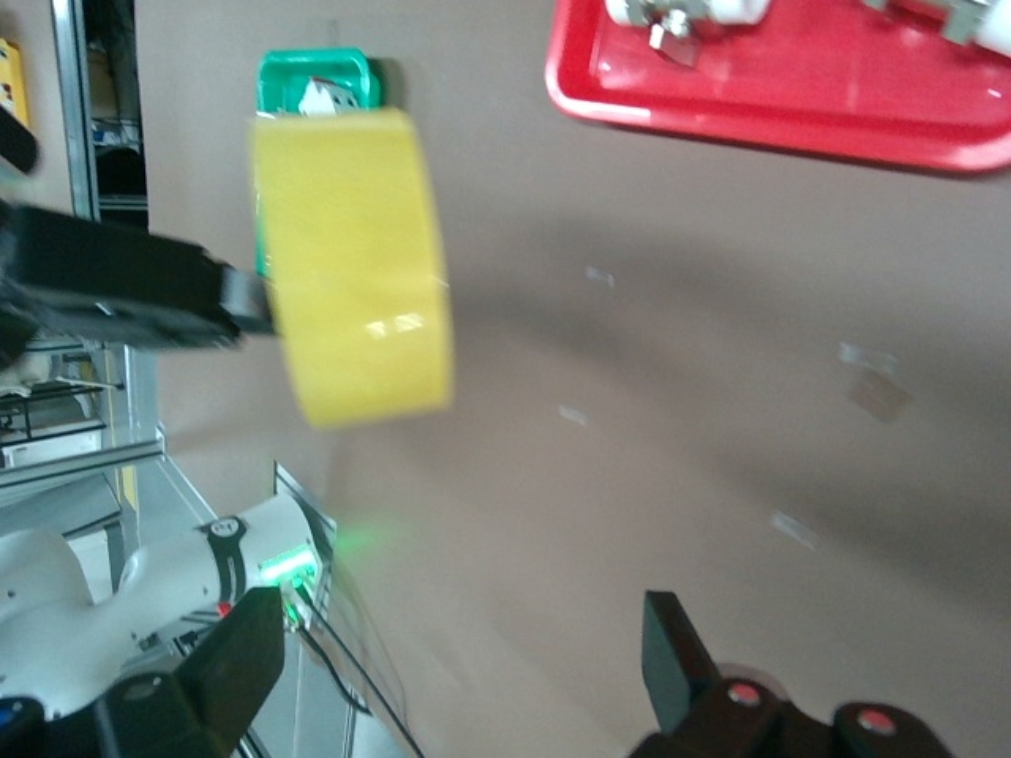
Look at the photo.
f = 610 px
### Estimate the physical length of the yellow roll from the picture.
around 131 mm

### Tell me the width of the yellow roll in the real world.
around 68 mm

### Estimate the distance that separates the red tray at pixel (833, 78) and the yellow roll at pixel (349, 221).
around 310 mm

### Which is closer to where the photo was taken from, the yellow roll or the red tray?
the yellow roll

